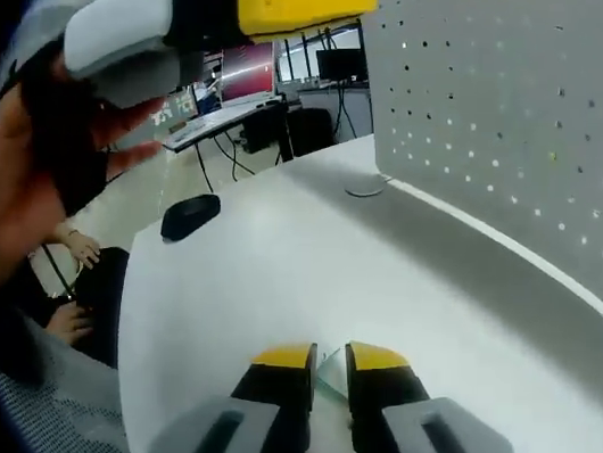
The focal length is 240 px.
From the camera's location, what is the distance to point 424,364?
0.12 meters

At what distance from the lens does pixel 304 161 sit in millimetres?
433

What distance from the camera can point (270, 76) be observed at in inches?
17.96

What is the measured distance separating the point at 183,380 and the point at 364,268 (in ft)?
0.58

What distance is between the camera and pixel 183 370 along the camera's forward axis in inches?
5.82

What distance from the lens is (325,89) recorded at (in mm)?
2257

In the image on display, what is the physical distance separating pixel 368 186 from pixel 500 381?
26.8cm

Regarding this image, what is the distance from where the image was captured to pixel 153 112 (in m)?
0.10

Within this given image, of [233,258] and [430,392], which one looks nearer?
[430,392]

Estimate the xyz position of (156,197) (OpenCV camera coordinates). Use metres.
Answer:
(-1.979, -0.391, 2.825)

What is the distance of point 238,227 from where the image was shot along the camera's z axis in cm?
29.7

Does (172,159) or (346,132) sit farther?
(172,159)

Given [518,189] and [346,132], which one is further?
[346,132]

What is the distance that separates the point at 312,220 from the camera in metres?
0.27

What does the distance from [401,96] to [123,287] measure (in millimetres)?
409

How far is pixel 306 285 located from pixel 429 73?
226 mm

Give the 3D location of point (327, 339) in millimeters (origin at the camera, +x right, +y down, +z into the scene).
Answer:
(16, 78, 152)
